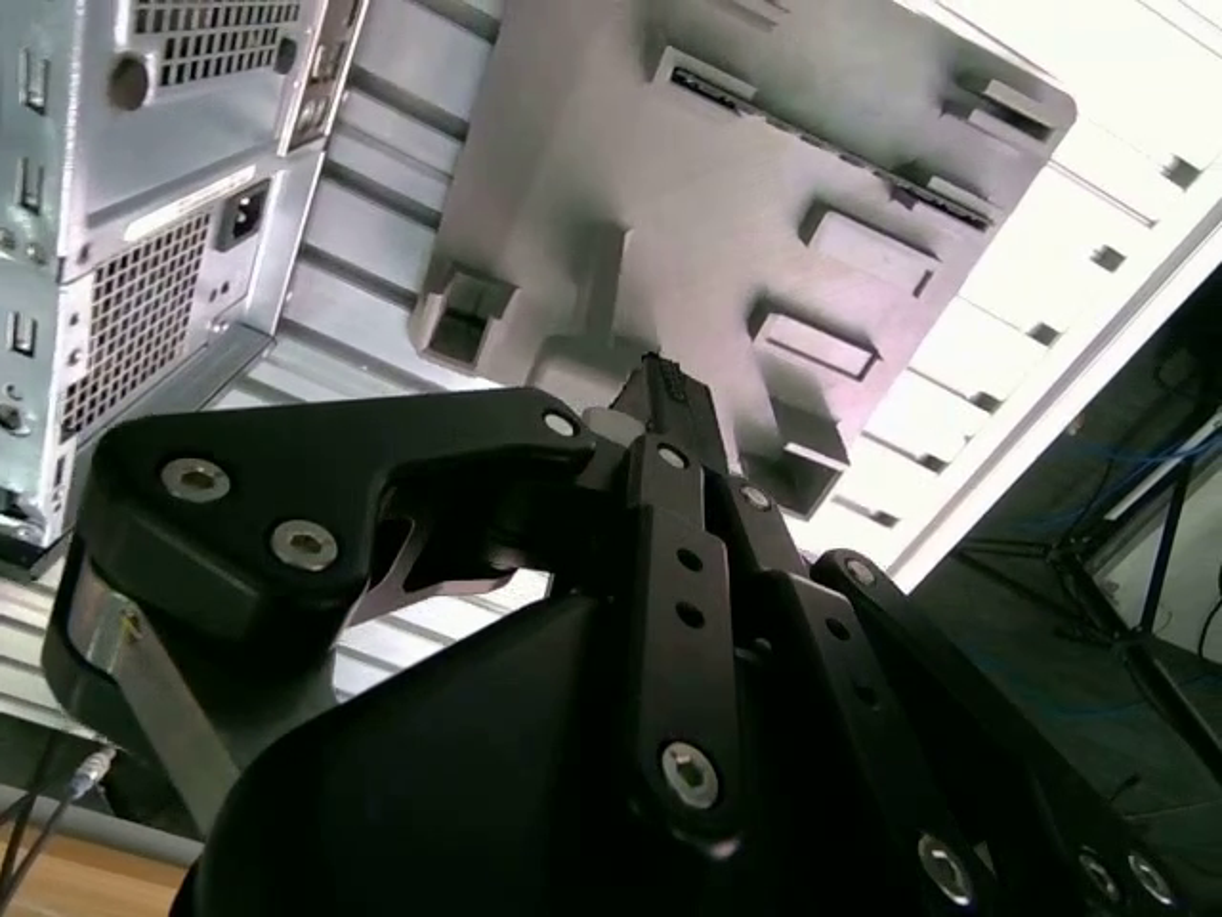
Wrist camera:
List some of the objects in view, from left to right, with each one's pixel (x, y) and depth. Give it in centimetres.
- gray metal plate: [779, 201]; 31.2 cm
- black tripod: [1066, 556]; 126.1 cm

